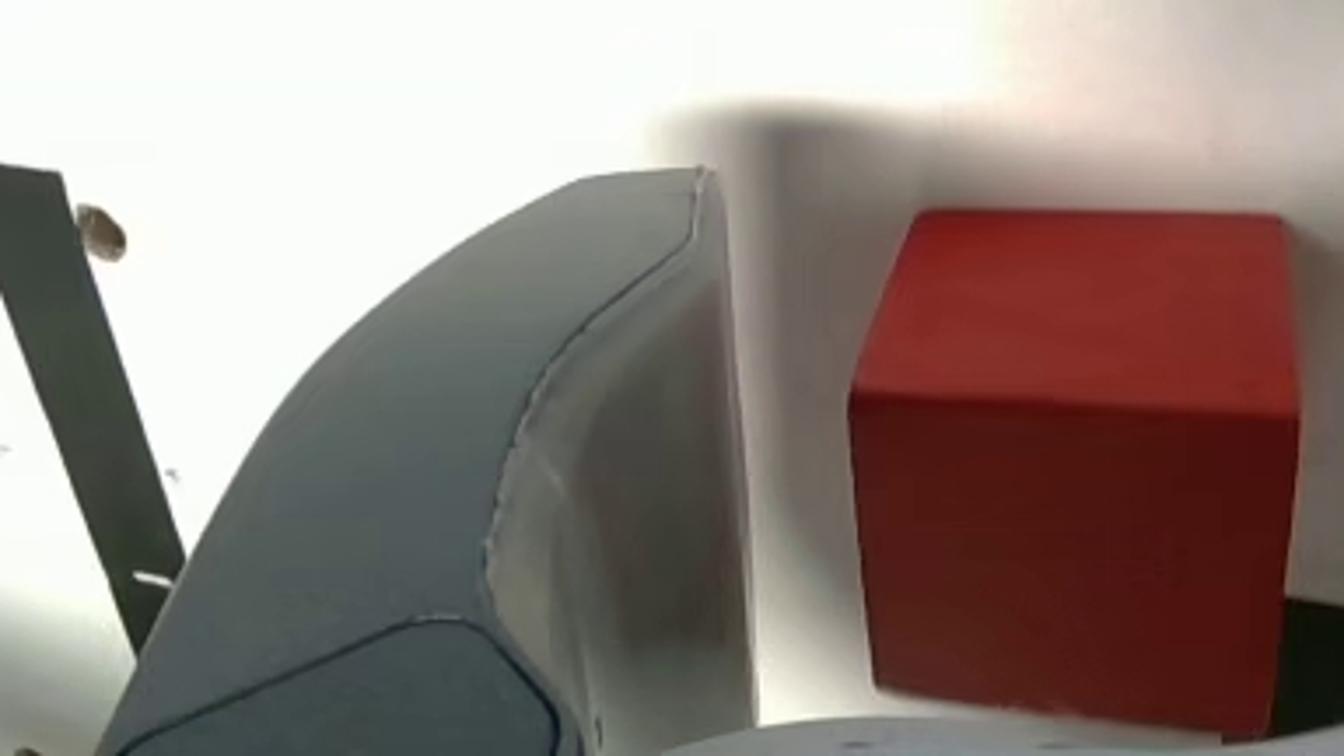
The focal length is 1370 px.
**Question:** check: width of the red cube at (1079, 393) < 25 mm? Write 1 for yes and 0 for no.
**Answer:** 0

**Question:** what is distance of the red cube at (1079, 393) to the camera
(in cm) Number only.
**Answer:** 12.3

